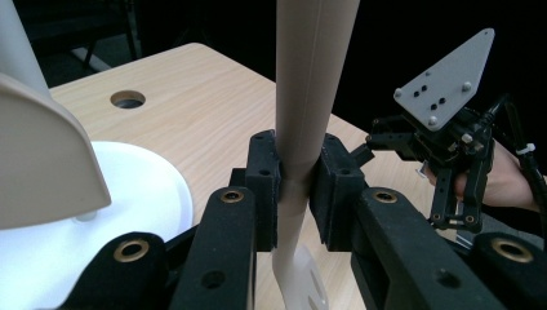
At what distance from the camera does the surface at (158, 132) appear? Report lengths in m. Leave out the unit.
0.402

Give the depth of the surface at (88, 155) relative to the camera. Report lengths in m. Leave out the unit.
0.175

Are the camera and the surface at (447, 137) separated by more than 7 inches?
Yes

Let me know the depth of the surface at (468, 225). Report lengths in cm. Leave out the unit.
21.5

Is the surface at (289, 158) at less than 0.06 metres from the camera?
No

